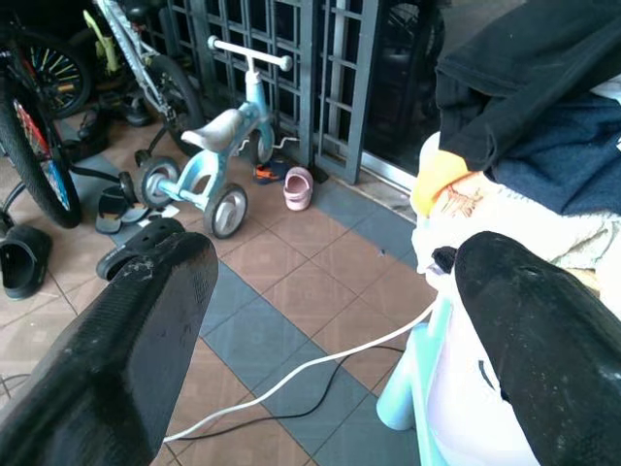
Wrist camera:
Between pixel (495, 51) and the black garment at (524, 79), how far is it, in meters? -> Estimated: 0.040 m.
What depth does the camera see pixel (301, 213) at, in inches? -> I'd say 51.6 in.
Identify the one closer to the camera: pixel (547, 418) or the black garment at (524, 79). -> Pixel (547, 418) is nearer the lens.
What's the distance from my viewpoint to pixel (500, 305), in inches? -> It's roughly 3.2 in from the lens.
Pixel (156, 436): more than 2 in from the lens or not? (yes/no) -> Yes.
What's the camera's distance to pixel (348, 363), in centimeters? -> It's 95.0 cm away.
